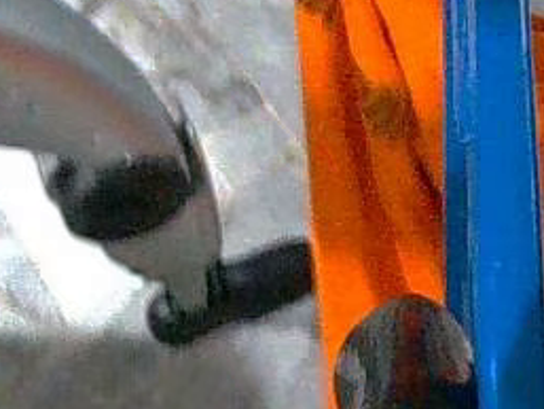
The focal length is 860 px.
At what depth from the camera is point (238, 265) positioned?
815 mm

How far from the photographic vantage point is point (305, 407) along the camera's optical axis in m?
0.793

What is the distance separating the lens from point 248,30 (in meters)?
0.988

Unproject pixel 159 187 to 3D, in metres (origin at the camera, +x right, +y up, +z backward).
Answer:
(-0.067, 0.008, -0.552)

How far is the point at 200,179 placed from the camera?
587mm

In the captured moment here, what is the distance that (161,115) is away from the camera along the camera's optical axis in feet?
1.814

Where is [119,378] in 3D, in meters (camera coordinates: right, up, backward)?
(-0.146, -0.171, -0.857)

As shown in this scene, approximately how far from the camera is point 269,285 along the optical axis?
2.656 feet

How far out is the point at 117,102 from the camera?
508 mm

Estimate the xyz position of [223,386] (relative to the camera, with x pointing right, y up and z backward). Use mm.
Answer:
(-46, -174, -823)

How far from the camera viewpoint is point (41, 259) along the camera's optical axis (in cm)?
93.6

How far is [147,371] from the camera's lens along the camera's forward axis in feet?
2.793

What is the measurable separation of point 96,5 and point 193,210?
1.741 feet

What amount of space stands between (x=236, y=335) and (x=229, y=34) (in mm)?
344

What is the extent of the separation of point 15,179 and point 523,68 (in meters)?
0.940
